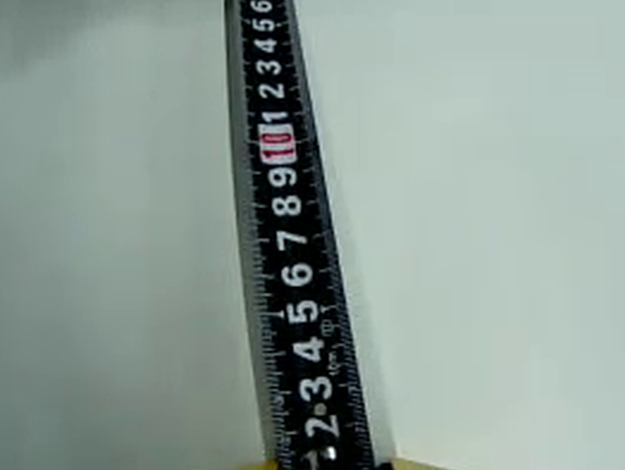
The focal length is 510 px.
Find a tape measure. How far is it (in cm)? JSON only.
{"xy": [296, 308], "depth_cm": 12.8}
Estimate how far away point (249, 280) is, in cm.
14.6
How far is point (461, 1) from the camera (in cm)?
18.3
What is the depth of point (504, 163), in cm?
15.8
